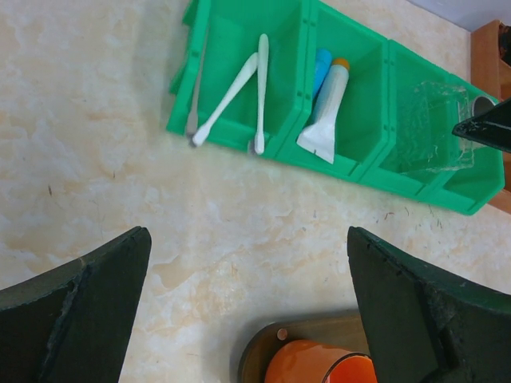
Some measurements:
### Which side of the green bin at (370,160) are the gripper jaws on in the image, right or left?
Left

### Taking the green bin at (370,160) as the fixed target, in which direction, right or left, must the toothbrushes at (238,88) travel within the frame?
Right

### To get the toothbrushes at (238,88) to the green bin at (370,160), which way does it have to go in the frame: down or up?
Down

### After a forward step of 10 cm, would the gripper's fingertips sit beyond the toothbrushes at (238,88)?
Nope

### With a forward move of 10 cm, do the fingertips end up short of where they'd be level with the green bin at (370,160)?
Yep

